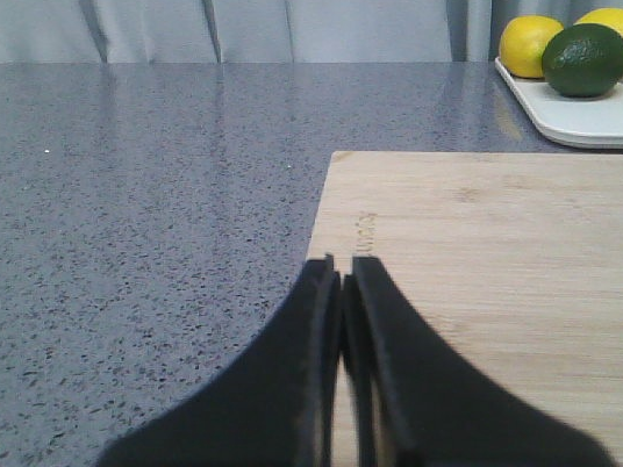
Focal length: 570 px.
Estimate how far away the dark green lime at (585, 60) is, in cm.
49.3
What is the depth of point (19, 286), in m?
0.273
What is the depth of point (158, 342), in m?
0.234
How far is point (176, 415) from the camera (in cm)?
6.5
